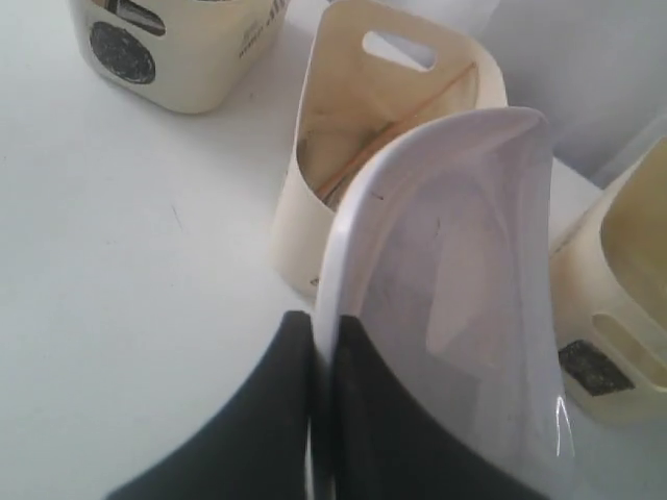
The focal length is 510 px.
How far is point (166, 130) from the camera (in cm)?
53.4
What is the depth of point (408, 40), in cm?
50.2
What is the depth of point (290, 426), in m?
0.076
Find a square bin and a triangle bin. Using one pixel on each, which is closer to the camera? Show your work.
Square bin: at (615, 313), depth ≈ 42.3 cm
Triangle bin: at (386, 83), depth ≈ 54.1 cm
Compare the depths: 42.3 < 54.1
Closer: square bin
